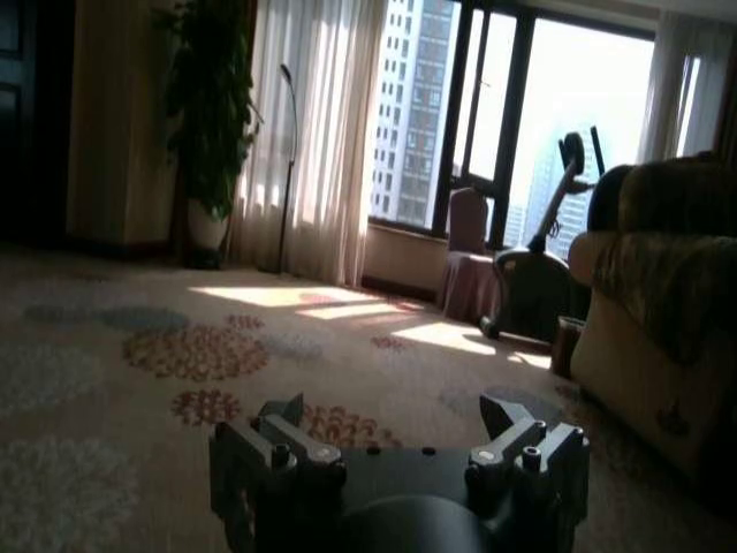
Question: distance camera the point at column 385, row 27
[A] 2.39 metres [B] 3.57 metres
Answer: B

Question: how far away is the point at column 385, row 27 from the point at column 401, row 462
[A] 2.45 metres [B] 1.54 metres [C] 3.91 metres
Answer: C

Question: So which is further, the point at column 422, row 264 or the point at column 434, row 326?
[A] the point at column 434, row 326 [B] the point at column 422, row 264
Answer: B

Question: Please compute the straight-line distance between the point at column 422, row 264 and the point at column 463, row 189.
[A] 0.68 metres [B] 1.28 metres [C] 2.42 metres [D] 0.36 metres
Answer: A

